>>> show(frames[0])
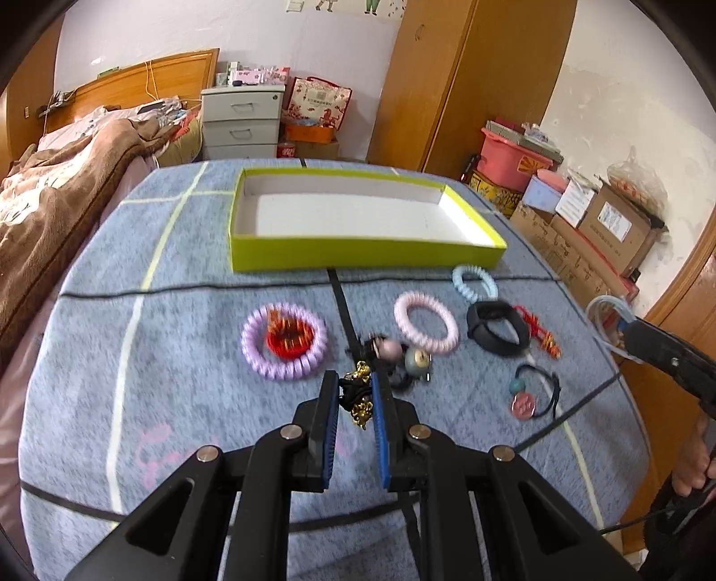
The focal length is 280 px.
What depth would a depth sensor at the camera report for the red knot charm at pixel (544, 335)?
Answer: Close to 21.5 cm.
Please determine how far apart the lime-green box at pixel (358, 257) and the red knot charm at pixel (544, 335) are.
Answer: Looks like 18.9 cm.
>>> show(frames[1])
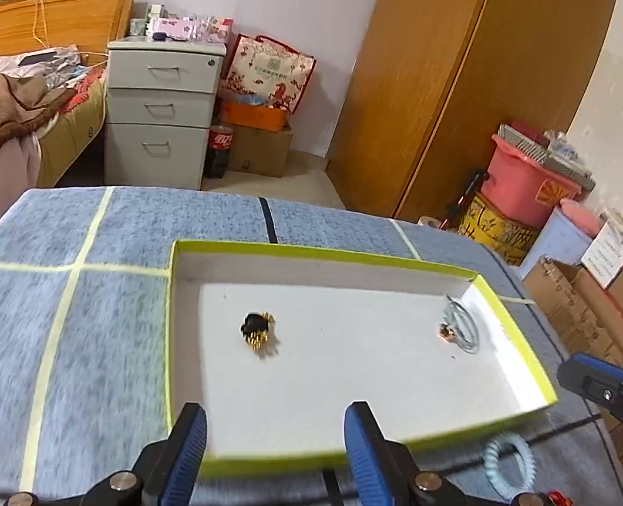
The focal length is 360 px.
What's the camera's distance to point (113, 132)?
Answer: It's 110.3 cm away.
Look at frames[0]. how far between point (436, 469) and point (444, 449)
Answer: Approximately 0.9 cm.
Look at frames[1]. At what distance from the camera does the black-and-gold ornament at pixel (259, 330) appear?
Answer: Looks like 21.3 cm.
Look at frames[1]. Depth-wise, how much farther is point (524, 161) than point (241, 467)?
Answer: Estimated 77.1 cm.
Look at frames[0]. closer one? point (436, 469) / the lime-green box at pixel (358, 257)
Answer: Point (436, 469).
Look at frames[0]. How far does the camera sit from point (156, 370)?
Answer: I'd estimate 13.4 cm.
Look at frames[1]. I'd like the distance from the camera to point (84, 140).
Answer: The camera is 93.6 cm from point (84, 140).
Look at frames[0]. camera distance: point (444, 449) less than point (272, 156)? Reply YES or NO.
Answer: YES.
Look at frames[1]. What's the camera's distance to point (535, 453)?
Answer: I'd say 21.1 cm.
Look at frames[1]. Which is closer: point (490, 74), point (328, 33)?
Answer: Going with point (490, 74).
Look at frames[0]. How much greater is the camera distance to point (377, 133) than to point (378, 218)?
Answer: Approximately 118.5 cm.
